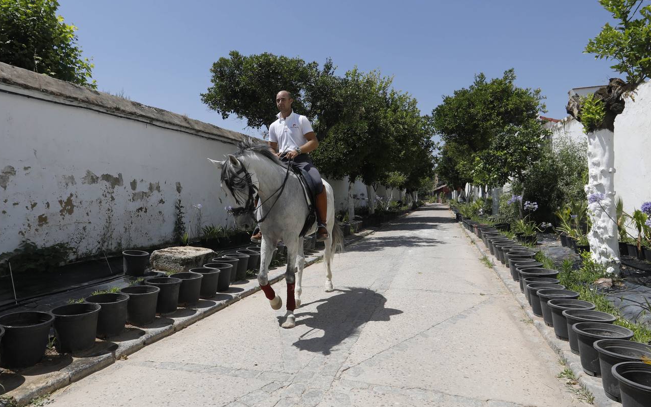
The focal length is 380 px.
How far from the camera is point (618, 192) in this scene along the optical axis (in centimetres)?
1017

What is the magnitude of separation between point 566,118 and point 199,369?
16020 millimetres

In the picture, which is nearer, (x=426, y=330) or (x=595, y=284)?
(x=426, y=330)

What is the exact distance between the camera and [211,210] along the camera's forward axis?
461 inches

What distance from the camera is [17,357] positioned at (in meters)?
3.41

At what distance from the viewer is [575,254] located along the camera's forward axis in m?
8.88

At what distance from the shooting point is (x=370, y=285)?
281 inches

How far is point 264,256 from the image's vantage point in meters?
4.90

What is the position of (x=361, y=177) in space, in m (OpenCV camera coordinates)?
(2.04, -1.48, 21.62)

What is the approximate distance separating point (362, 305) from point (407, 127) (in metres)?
15.1

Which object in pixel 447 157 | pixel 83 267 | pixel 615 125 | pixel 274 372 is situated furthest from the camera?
pixel 447 157

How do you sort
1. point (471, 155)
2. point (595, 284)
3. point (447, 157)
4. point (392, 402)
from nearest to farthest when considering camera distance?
point (392, 402), point (595, 284), point (471, 155), point (447, 157)

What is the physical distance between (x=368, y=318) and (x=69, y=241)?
5.69 metres

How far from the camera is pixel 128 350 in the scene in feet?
13.4

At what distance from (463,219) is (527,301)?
16.8 metres

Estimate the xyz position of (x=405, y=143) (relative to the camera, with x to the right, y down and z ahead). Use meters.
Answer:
(4.12, -3.13, 19.69)

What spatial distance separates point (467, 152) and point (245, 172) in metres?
20.5

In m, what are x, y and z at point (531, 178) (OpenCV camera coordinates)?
(7.53, -0.92, 13.96)

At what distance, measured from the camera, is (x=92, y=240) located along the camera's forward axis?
7563mm

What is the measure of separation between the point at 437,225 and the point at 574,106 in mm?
16614

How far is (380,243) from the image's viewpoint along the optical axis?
46.2 feet

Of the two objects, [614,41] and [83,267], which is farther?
[83,267]

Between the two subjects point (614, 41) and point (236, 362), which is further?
point (614, 41)
